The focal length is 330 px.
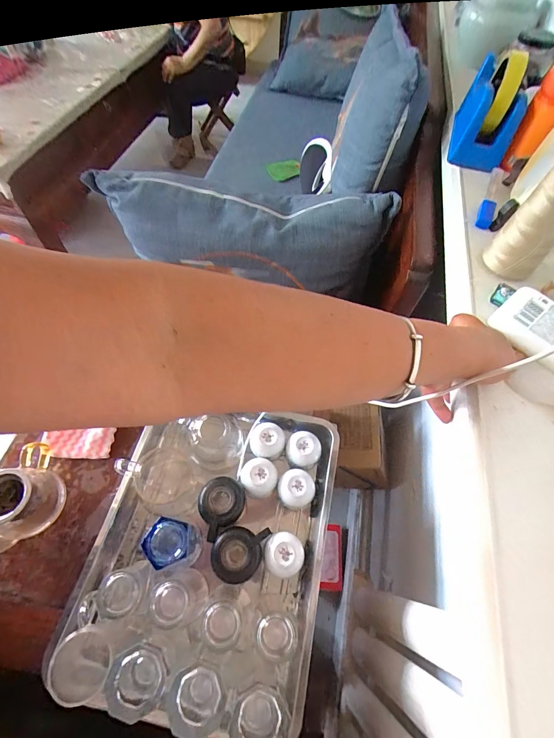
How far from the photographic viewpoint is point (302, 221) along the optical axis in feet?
1.96

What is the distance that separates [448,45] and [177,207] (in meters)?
0.67

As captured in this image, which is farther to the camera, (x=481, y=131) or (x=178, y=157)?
(x=178, y=157)

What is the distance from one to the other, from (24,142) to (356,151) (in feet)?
3.97

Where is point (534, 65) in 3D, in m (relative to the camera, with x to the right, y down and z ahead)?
(0.422, -0.498, 0.541)

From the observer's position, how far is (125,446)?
1.909 feet

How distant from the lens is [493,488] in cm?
26.4

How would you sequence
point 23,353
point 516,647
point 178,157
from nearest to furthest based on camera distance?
point 23,353
point 516,647
point 178,157

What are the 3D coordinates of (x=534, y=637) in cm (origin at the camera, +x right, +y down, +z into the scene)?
(17.3, 18.1, 22.2)

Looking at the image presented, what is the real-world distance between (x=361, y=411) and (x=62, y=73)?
178.3 cm

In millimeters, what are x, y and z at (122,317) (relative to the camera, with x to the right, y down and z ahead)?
(-70, -23, 149)

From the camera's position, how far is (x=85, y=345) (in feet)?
0.47

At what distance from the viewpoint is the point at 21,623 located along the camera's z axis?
46.2 cm

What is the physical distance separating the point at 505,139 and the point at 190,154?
200.2cm

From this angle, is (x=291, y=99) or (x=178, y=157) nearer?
(x=291, y=99)

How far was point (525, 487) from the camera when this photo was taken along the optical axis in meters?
0.27

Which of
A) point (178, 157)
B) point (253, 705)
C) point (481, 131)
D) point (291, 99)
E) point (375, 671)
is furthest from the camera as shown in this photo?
point (178, 157)

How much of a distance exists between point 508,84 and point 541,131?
0.08 m

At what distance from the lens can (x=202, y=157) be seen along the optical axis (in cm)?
207.6

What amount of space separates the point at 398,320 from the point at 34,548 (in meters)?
0.61

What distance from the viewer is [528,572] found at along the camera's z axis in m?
0.24

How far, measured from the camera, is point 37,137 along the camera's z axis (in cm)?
118.7

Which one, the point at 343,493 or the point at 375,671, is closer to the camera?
the point at 375,671
